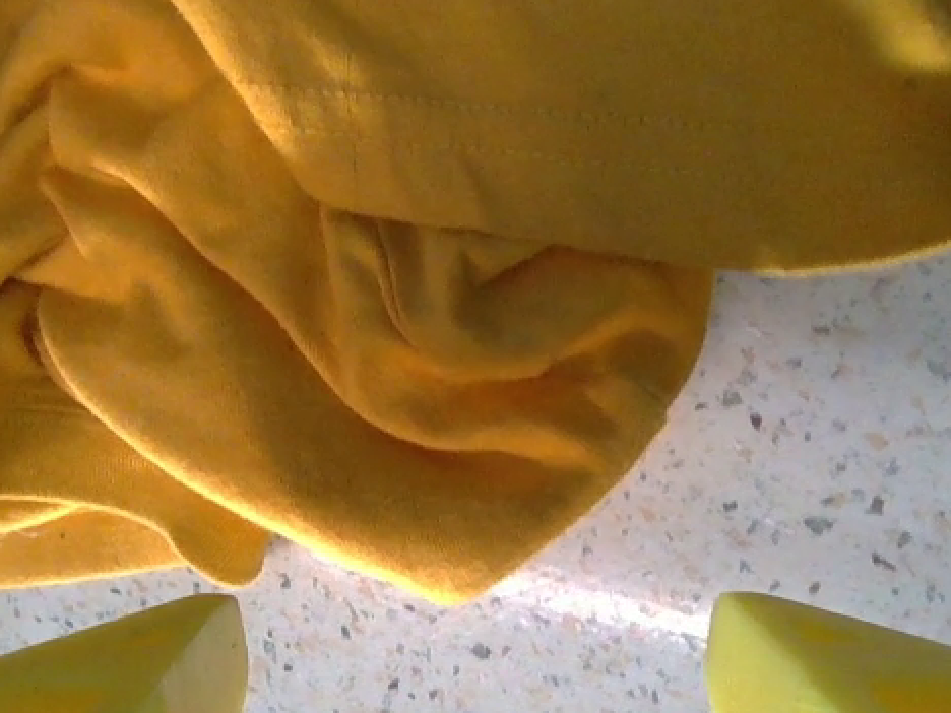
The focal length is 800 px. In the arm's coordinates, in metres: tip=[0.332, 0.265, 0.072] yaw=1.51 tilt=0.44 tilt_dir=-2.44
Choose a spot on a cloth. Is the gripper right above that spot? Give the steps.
Cloth: pixel (277, 187)
Spot straight below the gripper: (546, 515)
Offset right in the image ~ -0.051 m
Offset up in the image ~ 0.054 m
Image right, in the arm's axes = (cos(yaw), sin(yaw)) = (cos(1.51), sin(1.51)) = (0.061, 0.998)
Image up, in the arm's axes = (-sin(yaw), cos(yaw)) = (-0.998, 0.061)
Move = offset right * image right + offset up * image up = -0.051 * (0.061, 0.998) + 0.054 * (-0.998, 0.061) = (-0.057, -0.048) m
New position = tip + move = (0.332, 0.265) + (-0.057, -0.048) = (0.275, 0.217) m
Distance to move = sqrt((-0.057)**2 + (-0.048)**2) = 0.075 m
Lined up (within 0.02 m)? 0.075 >= 0.02, so no
